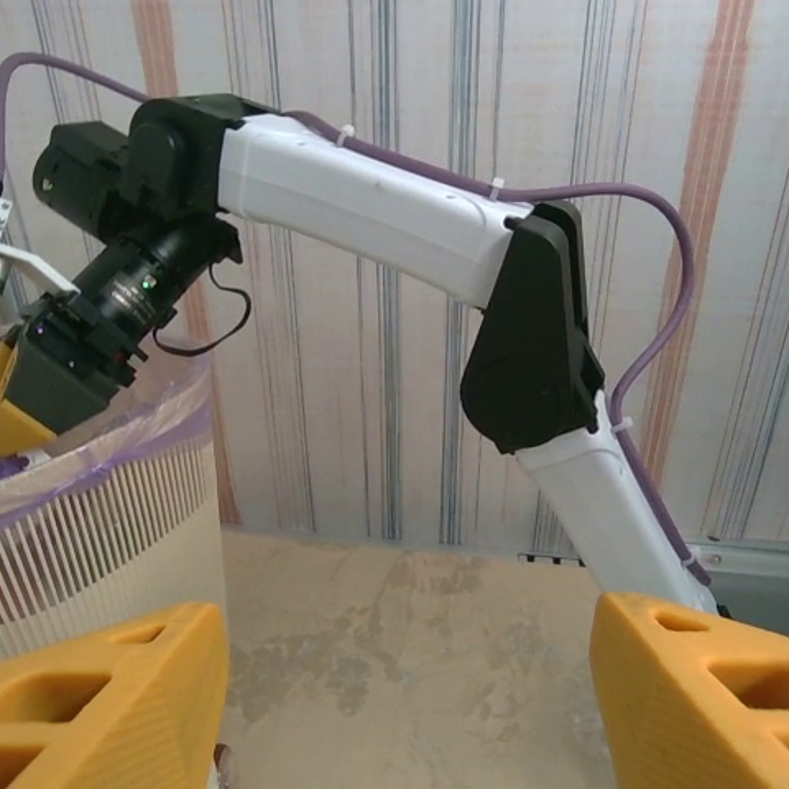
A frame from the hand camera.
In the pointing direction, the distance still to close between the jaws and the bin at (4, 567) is 216 mm.
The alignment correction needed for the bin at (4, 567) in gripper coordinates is 232 mm left and 184 mm down.
